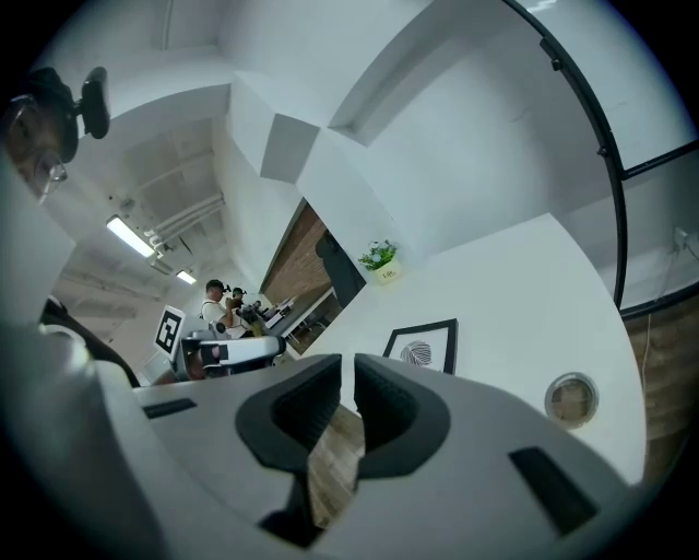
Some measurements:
The distance between the lens and the point at column 321, row 255 is 1325 millimetres.
The depth at the point at column 449, row 269 is 467 millimetres.
The point at column 488, row 341 and the point at column 449, row 269 are 300 millimetres apart.
From the camera's viewpoint, the closer of the point at column 488, row 374 and the point at column 327, row 349 is the point at column 488, row 374.
The point at column 374, row 123 sits 597 millimetres from the camera.
Comparing how far the point at column 257, row 225 and the point at column 488, row 341 are from the camera, the nearer is the point at column 488, row 341.
The actual distance between the point at column 374, row 123 and the point at column 327, row 349 is close to 970 millimetres.
